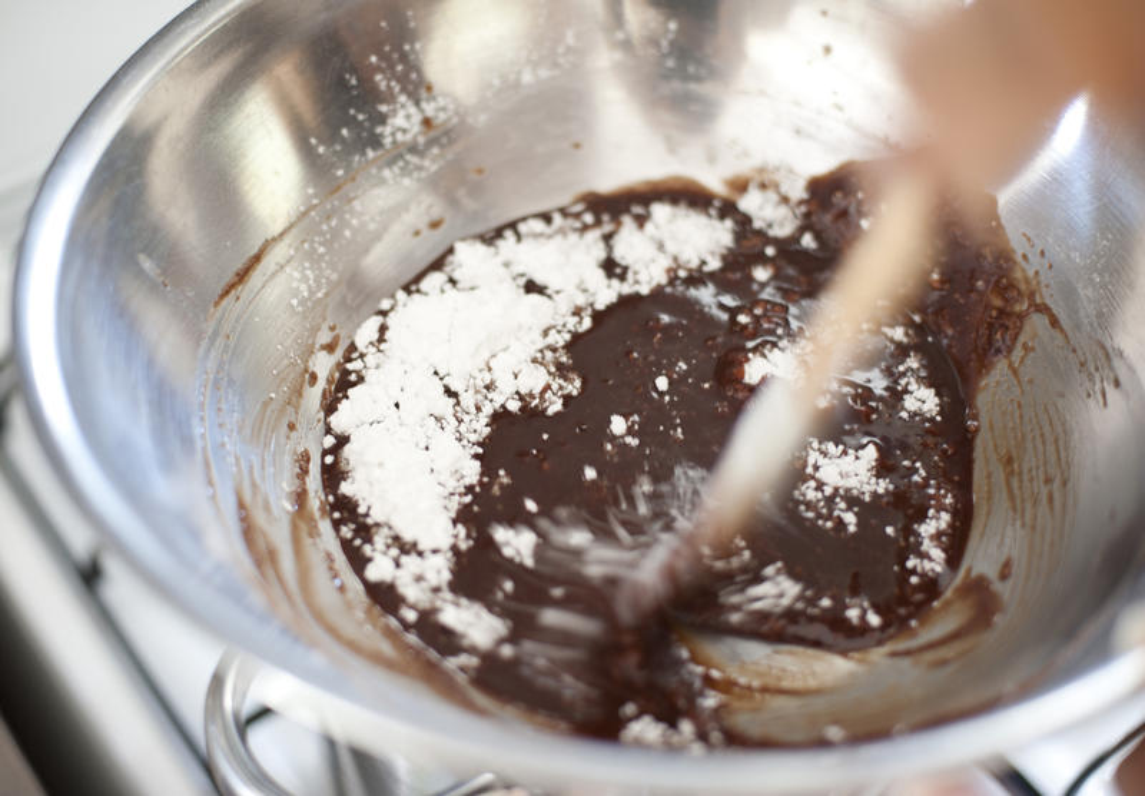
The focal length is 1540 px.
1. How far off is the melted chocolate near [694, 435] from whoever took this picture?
0.333 meters.
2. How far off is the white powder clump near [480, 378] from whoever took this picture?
0.341 meters.
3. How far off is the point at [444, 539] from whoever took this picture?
0.314 meters.
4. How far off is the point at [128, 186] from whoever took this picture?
0.303 meters.
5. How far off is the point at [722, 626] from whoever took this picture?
0.304 meters.
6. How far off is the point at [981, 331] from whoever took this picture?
0.346 meters.
